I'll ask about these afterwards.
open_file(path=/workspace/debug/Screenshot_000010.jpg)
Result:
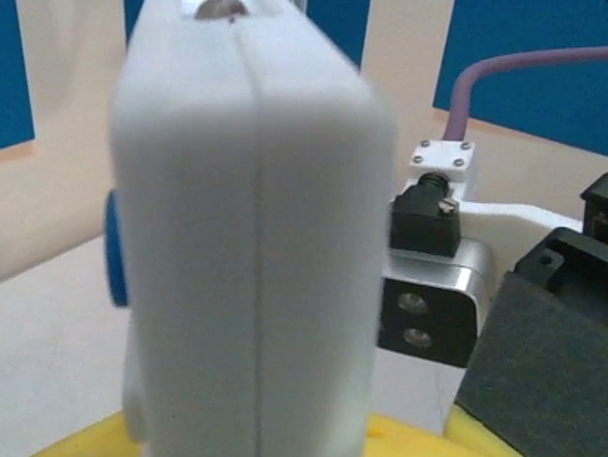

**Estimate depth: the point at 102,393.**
47.0cm, roughly.

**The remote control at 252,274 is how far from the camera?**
Looks like 4.4cm.

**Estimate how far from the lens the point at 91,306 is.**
The point at 91,306 sits about 56.1cm away.

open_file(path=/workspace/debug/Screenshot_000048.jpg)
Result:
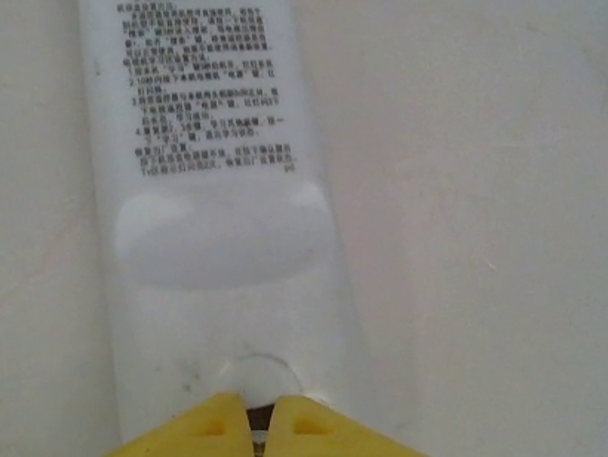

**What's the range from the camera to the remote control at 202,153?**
About 11.3cm.

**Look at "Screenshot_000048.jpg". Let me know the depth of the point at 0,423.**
That's 10.8cm.

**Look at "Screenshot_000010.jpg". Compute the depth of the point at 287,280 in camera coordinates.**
About 4.4cm.

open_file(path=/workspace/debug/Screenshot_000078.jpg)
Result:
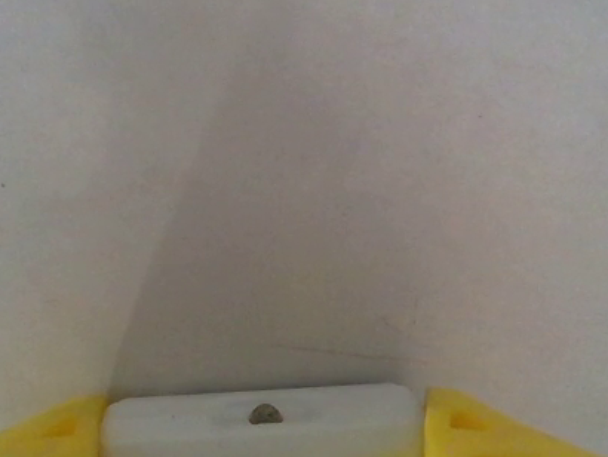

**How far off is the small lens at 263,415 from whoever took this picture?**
About 8.7cm from the camera.

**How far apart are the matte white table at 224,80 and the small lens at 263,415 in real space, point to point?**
4.9cm or so.

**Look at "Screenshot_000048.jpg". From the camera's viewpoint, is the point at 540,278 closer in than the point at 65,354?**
no

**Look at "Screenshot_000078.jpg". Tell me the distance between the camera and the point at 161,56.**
Its depth is about 7.7cm.

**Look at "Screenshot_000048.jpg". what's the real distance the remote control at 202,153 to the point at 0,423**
Just about 6.5cm.

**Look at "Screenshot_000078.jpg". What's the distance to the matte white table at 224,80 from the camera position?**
7.9cm from the camera.

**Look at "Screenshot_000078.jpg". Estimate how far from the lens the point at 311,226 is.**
8.8cm or so.

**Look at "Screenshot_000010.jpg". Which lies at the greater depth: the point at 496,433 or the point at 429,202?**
The point at 429,202 is the farther one.

